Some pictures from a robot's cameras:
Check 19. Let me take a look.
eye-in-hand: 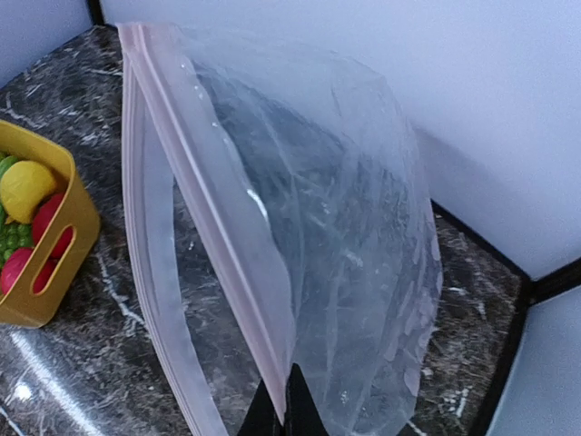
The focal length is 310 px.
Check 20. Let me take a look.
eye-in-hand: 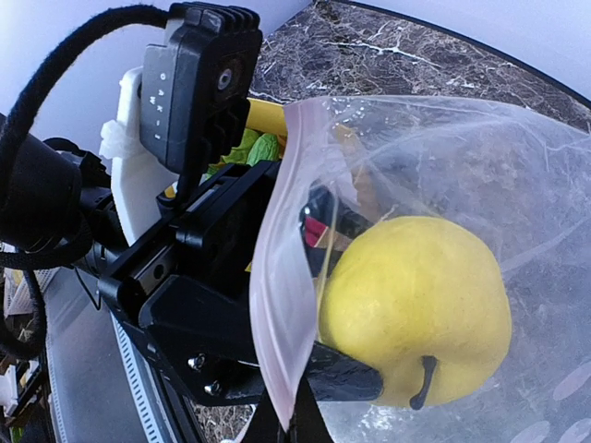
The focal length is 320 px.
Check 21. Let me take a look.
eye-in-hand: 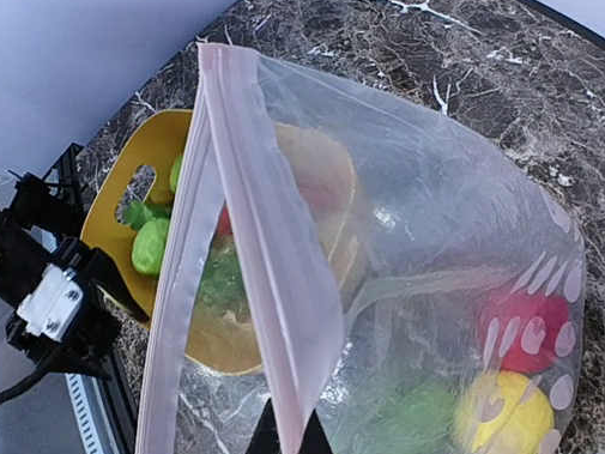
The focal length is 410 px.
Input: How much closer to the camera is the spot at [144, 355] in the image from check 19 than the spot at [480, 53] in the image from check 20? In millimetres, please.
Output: 91 mm
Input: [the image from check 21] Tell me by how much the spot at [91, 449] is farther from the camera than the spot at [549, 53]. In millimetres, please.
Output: 75 mm
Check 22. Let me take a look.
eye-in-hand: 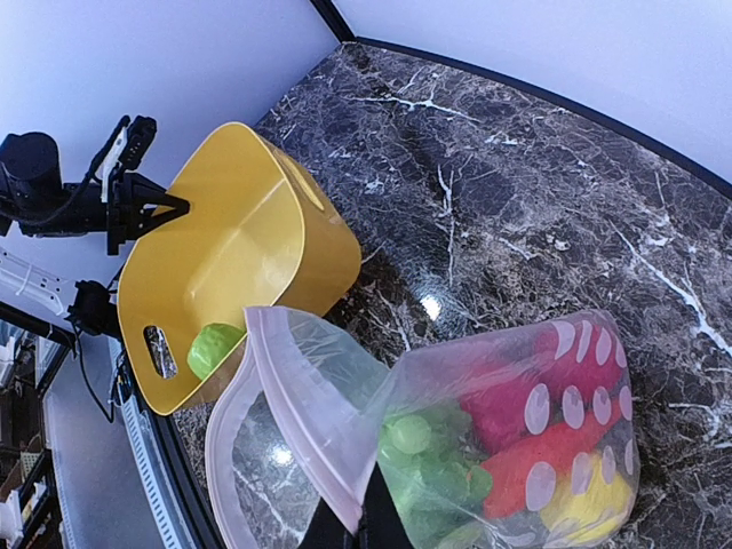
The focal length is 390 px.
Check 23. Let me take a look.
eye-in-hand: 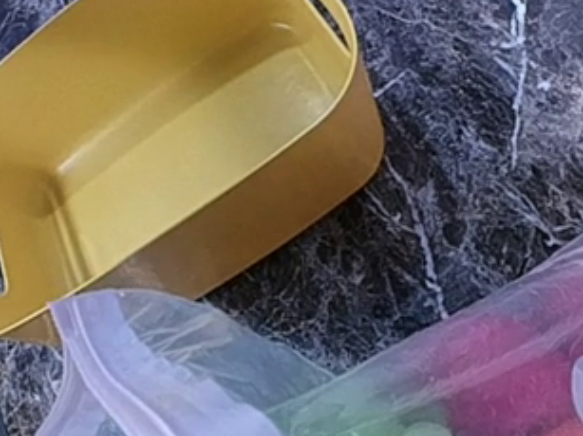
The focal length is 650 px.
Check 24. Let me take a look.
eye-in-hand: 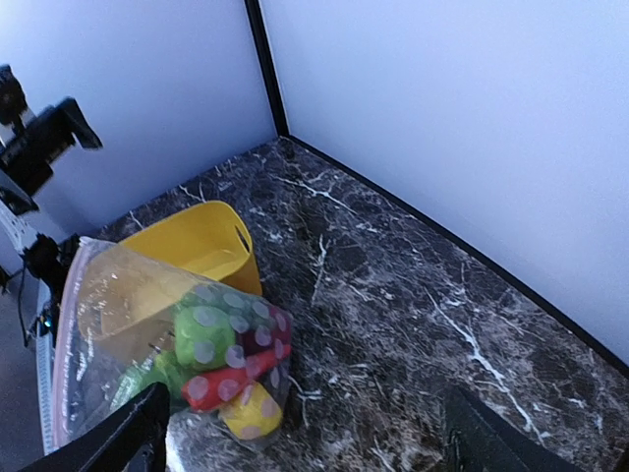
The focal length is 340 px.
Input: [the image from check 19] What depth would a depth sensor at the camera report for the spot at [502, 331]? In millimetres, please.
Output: 353 mm
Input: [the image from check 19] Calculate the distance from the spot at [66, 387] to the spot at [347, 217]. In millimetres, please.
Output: 372 mm
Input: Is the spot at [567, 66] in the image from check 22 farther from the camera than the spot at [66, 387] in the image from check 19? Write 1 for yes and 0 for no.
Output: 1
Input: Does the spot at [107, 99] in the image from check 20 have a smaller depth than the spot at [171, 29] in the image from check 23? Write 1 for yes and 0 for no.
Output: 0
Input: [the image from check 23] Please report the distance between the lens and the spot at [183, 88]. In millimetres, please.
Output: 510 mm
